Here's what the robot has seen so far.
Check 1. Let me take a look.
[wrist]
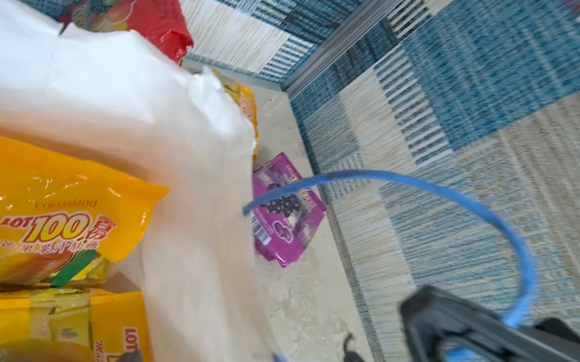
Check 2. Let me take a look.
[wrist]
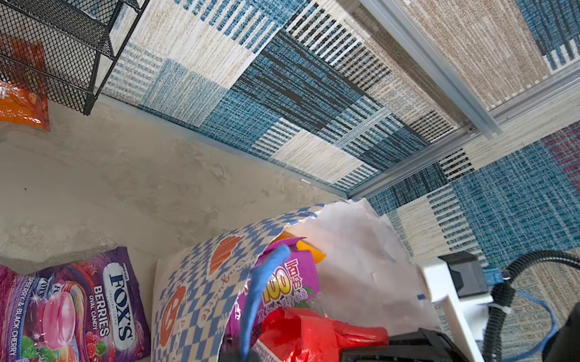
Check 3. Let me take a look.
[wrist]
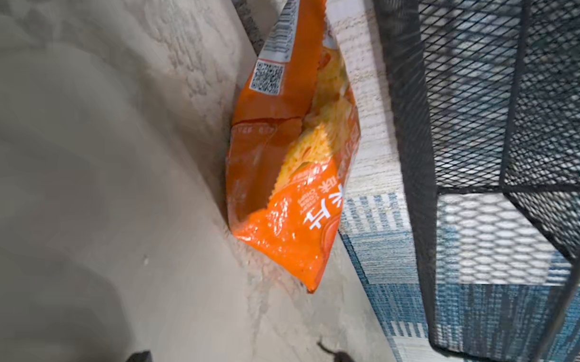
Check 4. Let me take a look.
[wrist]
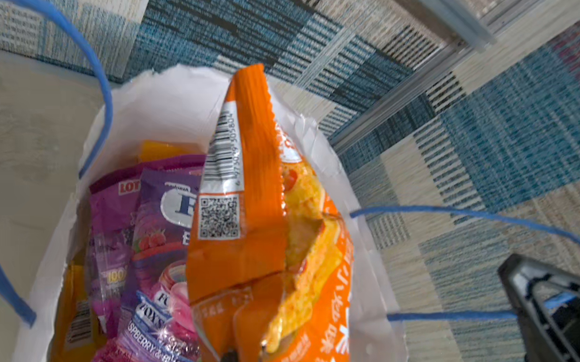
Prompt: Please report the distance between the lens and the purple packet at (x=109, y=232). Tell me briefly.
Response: About 0.233 m.

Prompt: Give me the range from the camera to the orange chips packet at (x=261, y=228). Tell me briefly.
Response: 0.097 m.

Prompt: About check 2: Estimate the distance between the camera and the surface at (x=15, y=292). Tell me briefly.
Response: Looks like 0.287 m.

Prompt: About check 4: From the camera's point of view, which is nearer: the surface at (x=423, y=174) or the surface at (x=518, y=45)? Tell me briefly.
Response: The surface at (x=518, y=45) is nearer.

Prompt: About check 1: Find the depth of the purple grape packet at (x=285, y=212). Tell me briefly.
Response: Estimated at 0.510 m.

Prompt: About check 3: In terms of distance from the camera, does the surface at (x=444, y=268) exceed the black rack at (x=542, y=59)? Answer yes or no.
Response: yes

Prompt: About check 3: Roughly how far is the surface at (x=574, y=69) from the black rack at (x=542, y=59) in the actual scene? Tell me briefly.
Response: My estimate is 0.016 m.

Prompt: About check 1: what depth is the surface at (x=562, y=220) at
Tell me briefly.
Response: Around 0.492 m.

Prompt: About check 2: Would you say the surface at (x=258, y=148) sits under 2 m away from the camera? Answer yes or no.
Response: yes

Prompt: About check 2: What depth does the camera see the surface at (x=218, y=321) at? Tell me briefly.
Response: It's 0.206 m away.

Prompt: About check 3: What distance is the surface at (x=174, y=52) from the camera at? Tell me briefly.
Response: I'd say 0.128 m.

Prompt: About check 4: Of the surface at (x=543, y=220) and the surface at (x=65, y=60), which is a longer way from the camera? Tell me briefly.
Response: The surface at (x=543, y=220), by depth.

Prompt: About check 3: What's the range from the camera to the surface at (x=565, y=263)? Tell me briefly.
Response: The surface at (x=565, y=263) sits about 0.389 m away.

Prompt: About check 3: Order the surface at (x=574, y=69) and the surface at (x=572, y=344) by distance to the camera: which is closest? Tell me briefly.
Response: The surface at (x=574, y=69) is nearer.

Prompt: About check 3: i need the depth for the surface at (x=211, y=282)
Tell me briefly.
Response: It's roughly 0.135 m from the lens.

